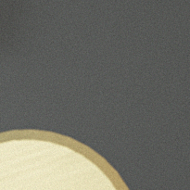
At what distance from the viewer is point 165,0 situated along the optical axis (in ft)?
0.997

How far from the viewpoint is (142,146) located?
0.913ft

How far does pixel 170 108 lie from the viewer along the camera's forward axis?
28.6 centimetres

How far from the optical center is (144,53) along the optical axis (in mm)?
293

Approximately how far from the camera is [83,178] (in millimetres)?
148

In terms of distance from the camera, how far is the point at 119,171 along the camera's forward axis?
10.75 inches
